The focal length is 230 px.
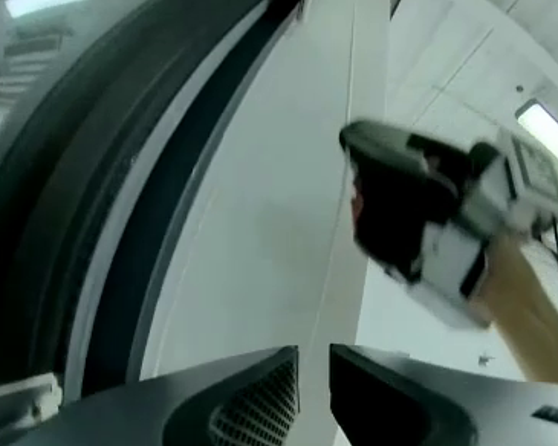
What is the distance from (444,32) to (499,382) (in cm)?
202.8

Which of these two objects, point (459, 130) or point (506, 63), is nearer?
point (506, 63)

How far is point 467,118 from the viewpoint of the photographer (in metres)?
1.60

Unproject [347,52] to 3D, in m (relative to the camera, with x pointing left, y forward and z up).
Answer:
(-0.146, 0.460, 0.406)

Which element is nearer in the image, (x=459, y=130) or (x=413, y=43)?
(x=413, y=43)

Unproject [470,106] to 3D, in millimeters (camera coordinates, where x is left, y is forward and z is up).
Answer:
(-1618, 1482, 1069)

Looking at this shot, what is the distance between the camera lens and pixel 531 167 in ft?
0.36

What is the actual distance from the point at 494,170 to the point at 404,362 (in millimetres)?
141

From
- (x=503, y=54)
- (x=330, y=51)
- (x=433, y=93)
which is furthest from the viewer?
(x=433, y=93)

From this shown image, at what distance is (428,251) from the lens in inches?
5.26

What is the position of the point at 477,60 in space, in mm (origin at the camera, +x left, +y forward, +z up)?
(-1403, 1125, 1258)

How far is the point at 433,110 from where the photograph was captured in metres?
1.70

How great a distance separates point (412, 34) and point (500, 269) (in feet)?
6.26

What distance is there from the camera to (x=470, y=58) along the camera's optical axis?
3.769 ft

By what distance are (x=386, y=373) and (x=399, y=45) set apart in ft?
6.68

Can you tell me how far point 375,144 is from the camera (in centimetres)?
16.3

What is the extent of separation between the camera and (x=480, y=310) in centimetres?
12.4

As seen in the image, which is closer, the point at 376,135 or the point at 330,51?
the point at 376,135

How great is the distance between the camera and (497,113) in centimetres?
139.2

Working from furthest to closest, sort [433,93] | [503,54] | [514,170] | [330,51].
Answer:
[433,93], [503,54], [330,51], [514,170]

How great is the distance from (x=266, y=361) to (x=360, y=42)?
667 millimetres

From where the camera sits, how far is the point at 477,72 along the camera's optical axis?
120.3cm

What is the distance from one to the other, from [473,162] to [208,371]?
201 millimetres
